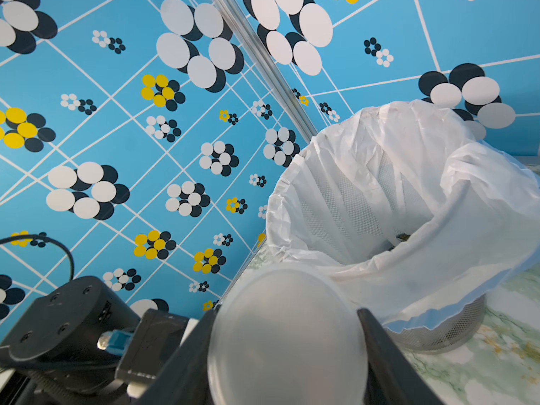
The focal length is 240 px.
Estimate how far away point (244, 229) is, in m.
0.77
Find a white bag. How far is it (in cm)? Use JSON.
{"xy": [395, 171], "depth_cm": 36.6}
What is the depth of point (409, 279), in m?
0.19
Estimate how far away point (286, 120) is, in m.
0.80
